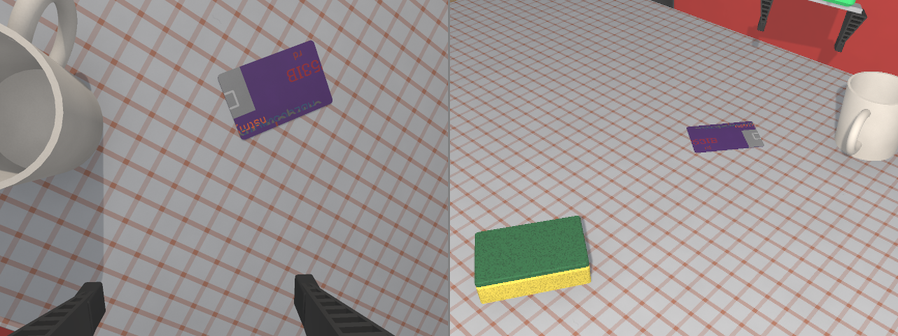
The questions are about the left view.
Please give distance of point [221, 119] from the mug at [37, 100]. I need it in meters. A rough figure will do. approx. 0.13 meters
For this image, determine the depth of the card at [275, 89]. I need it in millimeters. approx. 219 millimeters
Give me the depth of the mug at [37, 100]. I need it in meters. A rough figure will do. approx. 0.18 meters
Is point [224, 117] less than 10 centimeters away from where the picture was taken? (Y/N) N
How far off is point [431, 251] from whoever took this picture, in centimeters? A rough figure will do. approx. 26 centimeters
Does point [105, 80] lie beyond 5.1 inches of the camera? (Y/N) Y
